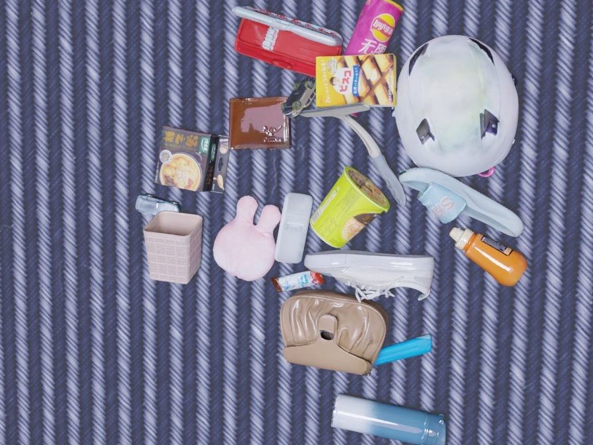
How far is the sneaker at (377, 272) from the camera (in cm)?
112.8
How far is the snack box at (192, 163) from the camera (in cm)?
117.1
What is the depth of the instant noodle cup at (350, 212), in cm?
111.8
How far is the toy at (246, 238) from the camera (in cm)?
116.5
